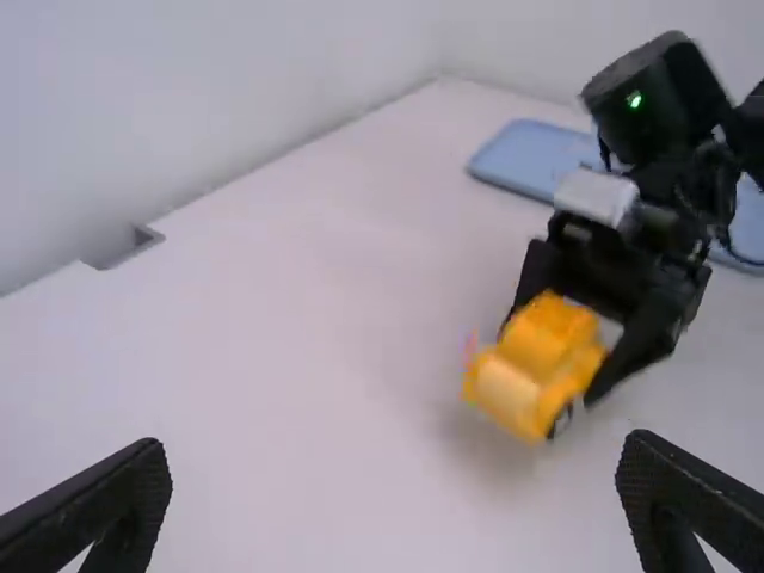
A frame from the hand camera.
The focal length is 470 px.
(1) I want to know the distance between the gripper fingertips and the taxi at (537, 358).
[A] 48.0 cm
[B] 29.3 cm
[C] 17.8 cm
[D] 78.7 cm
Solution: C
